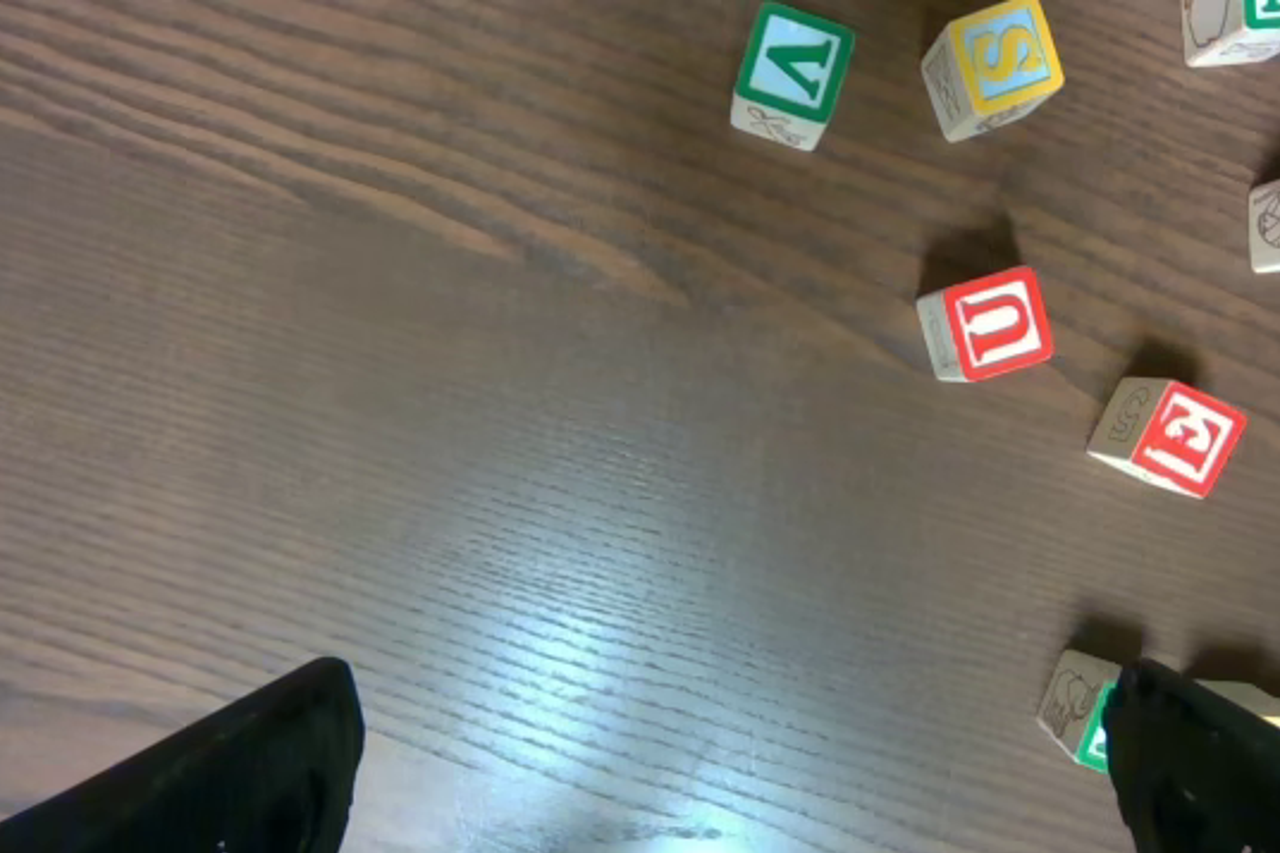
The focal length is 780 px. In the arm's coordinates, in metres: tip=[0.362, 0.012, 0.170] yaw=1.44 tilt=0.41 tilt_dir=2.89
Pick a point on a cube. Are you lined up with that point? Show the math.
Cube: at (798, 46)
Where the gripper would land: (697, 500)
Offset right in the picture ≈ 0.028 m
Offset up in the picture ≈ 0.142 m
Picture right, in the arm's axes = (cos(yaw), sin(yaw)) = (cos(1.44), sin(1.44)) = (0.130, 0.991)
Picture up, in the arm's axes = (-sin(yaw), cos(yaw)) = (-0.991, 0.130)
Move = offset right · picture right + offset up · picture up = 0.028 · (0.130, 0.991) + 0.142 · (-0.991, 0.130) = (-0.137, 0.046) m
Target = tip + move = (0.362, 0.012) + (-0.137, 0.046) = (0.225, 0.058) m
Distance to move = √((-0.137)² + 0.046²) = 0.145 m
Lined up (within 0.02 m)? 0.145 ≥ 0.02, so no
